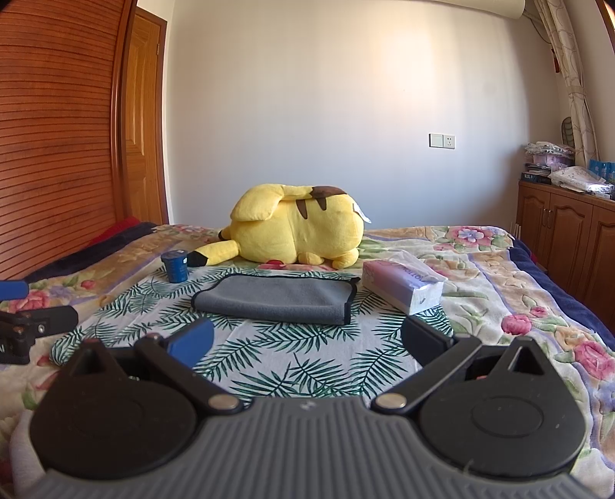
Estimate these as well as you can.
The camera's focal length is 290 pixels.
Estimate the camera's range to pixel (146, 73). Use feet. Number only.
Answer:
4.9
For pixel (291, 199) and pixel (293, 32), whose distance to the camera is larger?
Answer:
pixel (293, 32)
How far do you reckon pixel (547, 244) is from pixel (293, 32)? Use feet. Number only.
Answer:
6.6
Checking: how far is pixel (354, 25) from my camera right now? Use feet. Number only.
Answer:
4.6
